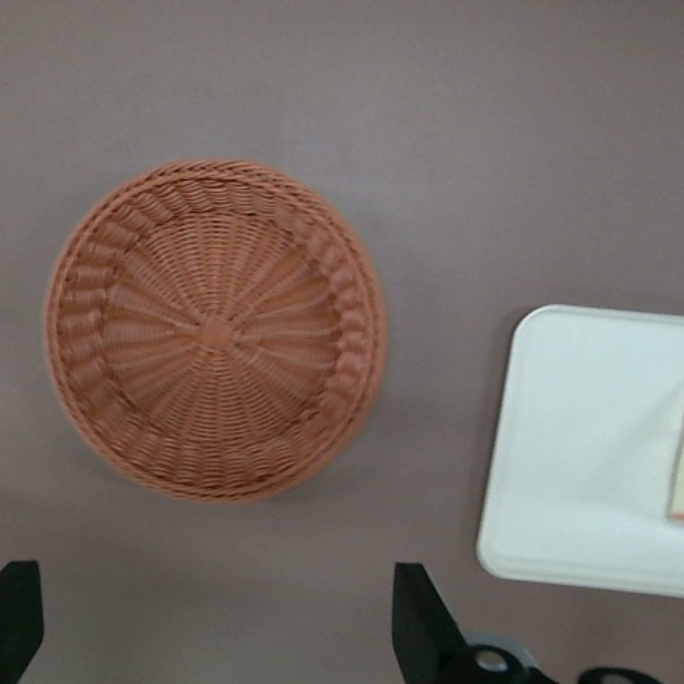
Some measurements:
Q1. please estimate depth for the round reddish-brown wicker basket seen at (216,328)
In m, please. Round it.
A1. Around 0.55m.

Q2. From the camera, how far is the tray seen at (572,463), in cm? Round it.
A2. The depth is 57cm.

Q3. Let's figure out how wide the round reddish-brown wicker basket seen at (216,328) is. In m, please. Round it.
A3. 0.29m, roughly.

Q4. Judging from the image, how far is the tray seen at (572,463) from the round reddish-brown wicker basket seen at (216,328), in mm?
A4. About 359mm, straight-line.

